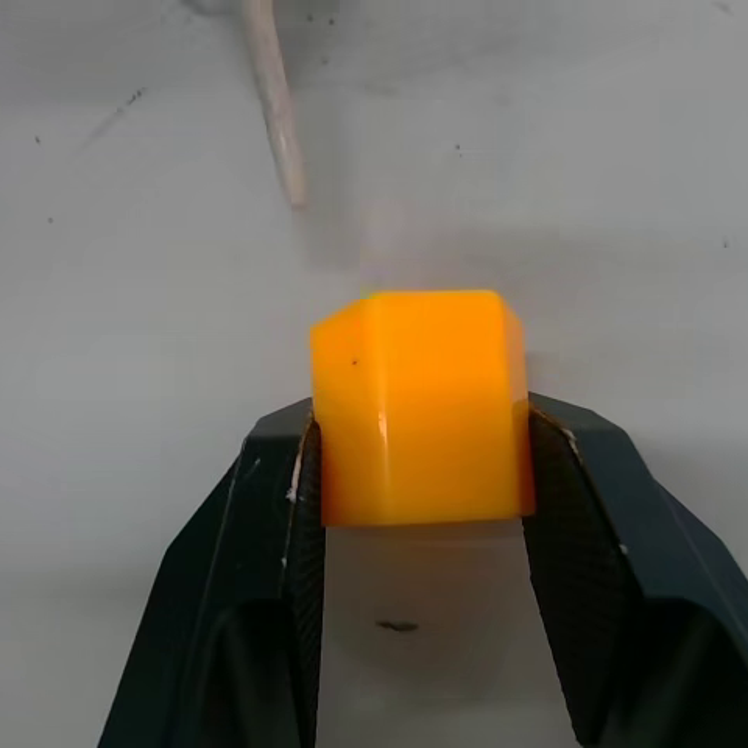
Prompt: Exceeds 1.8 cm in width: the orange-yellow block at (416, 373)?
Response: Yes

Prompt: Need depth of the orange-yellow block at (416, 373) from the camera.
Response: The depth of the orange-yellow block at (416, 373) is 7.8 cm.

